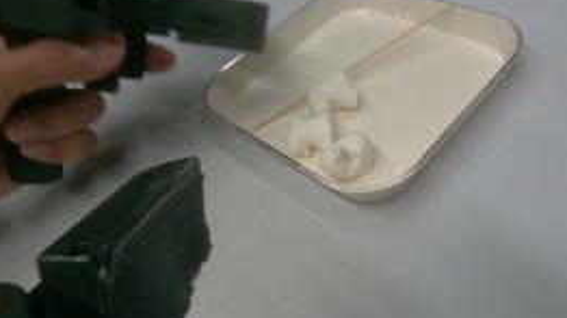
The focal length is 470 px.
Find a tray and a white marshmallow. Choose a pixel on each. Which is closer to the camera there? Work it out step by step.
Tray: at (427, 50), depth: about 29.5 cm
White marshmallow: at (347, 156), depth: about 24.1 cm
Depths: 24.1 < 29.5
Closer: white marshmallow
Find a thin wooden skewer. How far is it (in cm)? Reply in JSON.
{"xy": [427, 22], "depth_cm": 31.1}
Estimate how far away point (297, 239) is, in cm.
22.4
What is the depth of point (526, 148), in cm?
23.3
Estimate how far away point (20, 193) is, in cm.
28.5
